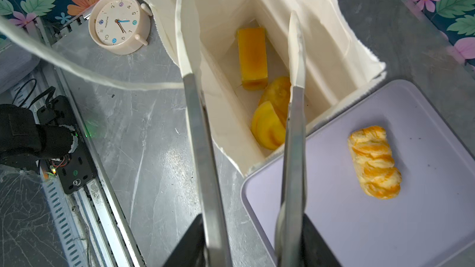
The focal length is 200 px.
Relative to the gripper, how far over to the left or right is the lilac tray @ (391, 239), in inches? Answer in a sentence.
To line the gripper up with the lilac tray @ (391, 239), it needs to move 9.6 in right.
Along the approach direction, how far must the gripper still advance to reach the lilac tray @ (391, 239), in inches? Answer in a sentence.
Ignoring sideways offset, the lilac tray @ (391, 239) is ahead of the fingertips along the approach axis by 5.8 in.
